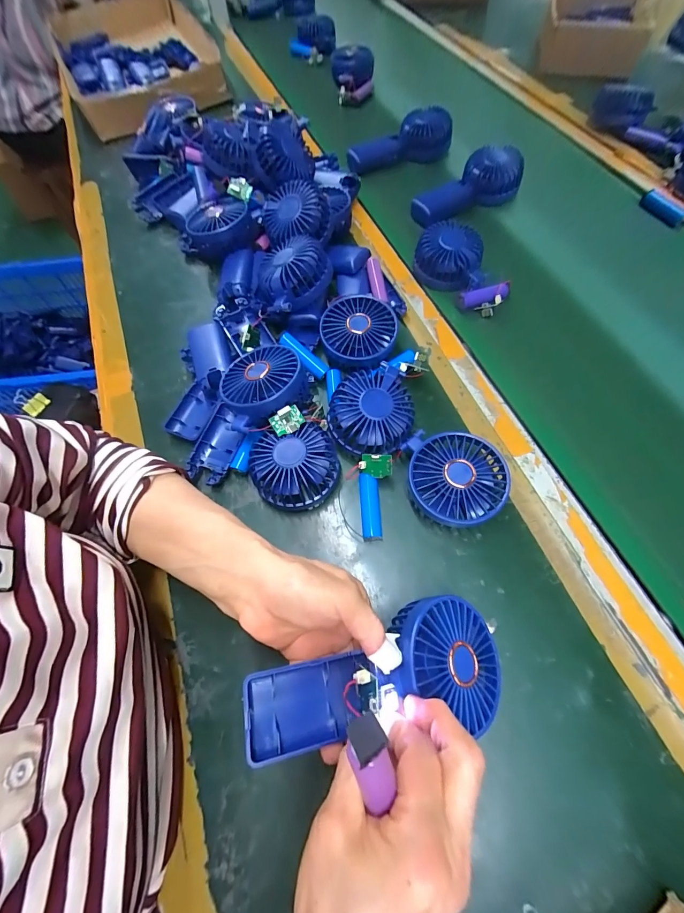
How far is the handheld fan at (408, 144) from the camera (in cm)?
57.0
